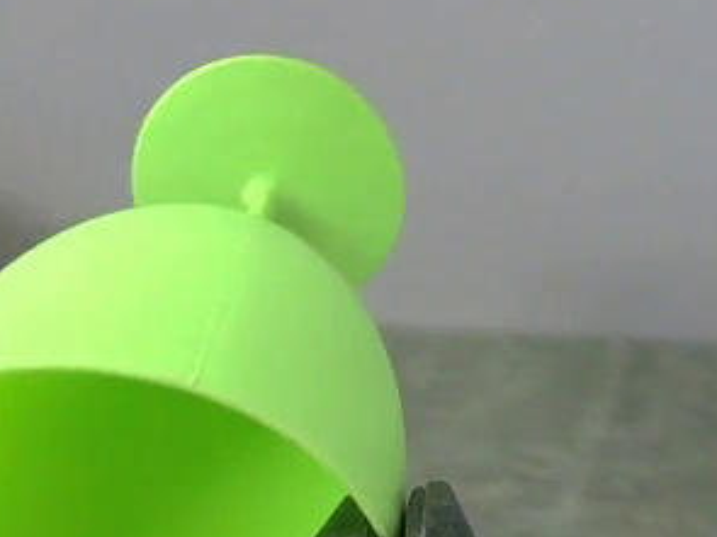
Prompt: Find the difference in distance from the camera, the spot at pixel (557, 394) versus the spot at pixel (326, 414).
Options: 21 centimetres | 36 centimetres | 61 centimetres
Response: 61 centimetres

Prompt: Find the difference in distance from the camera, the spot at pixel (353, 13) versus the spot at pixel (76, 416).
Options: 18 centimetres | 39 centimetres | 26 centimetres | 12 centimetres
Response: 39 centimetres

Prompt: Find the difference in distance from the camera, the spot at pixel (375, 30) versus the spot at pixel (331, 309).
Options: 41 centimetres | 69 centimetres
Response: 41 centimetres

